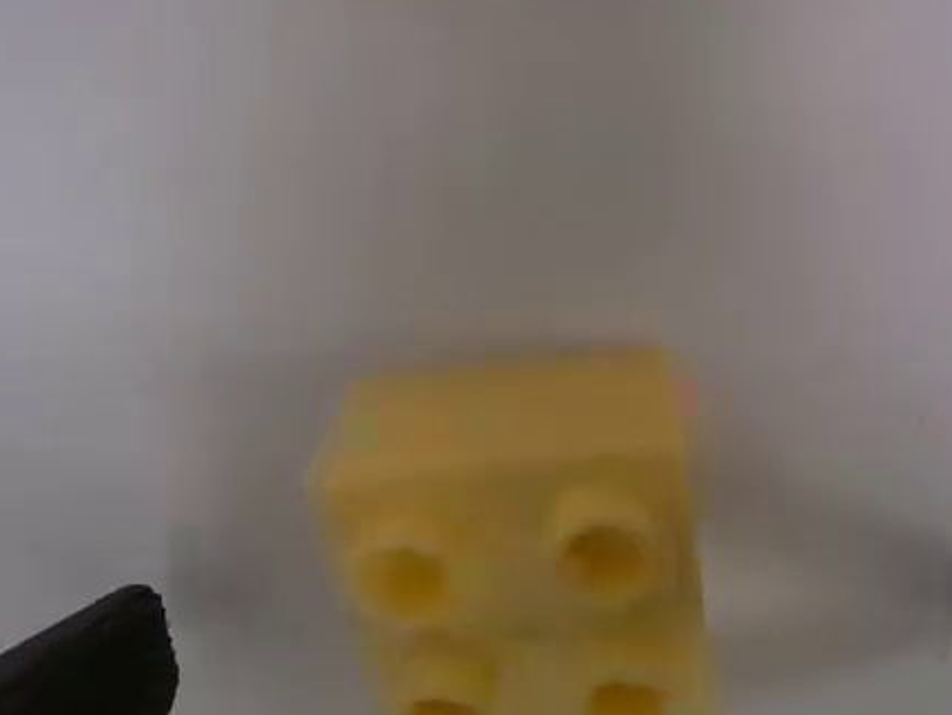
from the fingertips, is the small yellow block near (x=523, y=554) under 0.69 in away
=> no
